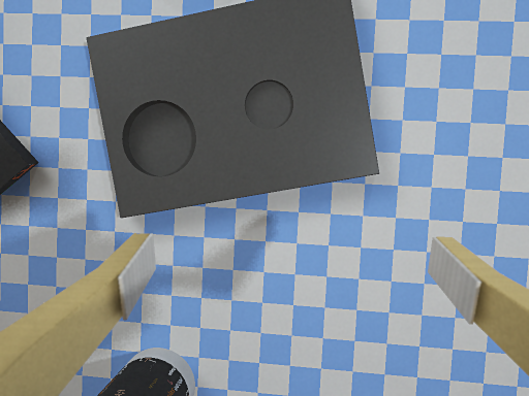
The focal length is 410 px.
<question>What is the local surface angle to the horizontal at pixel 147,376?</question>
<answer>about 90°</answer>
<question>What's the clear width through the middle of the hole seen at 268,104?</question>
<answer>about 0.029 metres</answer>
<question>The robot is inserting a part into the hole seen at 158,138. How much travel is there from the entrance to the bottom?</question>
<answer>about 0.010 metres</answer>
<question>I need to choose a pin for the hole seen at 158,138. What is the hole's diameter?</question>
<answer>about 0.047 metres</answer>
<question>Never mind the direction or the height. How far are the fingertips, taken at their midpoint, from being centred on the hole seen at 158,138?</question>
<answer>about 0.096 metres</answer>
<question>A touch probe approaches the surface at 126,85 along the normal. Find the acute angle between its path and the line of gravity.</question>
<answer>about 0°</answer>
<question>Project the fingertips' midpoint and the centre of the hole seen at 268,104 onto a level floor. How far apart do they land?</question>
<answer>about 0.069 metres</answer>
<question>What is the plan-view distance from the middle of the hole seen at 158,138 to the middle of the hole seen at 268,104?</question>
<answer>about 0.070 metres</answer>
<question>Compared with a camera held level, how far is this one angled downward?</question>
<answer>about 84°</answer>
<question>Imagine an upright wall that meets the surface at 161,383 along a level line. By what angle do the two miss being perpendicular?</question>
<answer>about 90°</answer>
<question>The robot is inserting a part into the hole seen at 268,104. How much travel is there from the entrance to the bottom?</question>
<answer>about 0.004 metres</answer>
